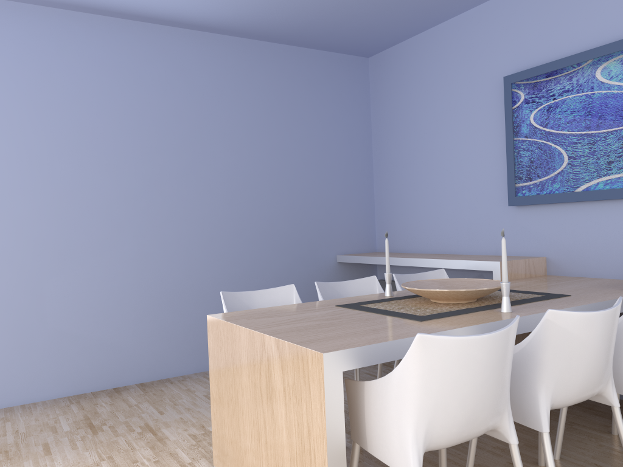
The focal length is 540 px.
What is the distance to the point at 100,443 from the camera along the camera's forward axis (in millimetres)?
2871

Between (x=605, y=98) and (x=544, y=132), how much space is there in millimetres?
430

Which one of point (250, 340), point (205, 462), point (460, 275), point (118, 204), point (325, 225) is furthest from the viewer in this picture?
point (325, 225)

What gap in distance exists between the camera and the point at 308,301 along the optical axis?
476cm

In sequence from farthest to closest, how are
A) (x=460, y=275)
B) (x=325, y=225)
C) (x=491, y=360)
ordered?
1. (x=325, y=225)
2. (x=460, y=275)
3. (x=491, y=360)

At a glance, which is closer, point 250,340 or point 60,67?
point 250,340

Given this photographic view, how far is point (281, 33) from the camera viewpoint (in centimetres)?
440

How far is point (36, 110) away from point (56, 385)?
1.89 metres

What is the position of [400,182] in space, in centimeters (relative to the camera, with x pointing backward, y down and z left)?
(-483, -46, -80)

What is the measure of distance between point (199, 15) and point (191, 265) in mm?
1874

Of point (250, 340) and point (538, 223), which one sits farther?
point (538, 223)

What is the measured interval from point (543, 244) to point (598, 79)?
42.6 inches

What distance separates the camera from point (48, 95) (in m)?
3.71

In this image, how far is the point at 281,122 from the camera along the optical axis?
4.65 m

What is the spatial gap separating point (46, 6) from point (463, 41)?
302cm

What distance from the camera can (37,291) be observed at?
3657 mm

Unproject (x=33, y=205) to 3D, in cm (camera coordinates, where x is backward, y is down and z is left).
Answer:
(-365, -19, 188)

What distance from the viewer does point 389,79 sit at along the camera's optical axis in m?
4.90

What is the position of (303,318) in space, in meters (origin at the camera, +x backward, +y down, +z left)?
(-2.29, 0.36, 0.03)

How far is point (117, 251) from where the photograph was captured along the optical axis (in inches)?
155

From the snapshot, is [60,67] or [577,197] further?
[60,67]

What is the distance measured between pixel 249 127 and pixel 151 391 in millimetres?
2202

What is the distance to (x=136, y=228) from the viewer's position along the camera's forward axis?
13.1 feet
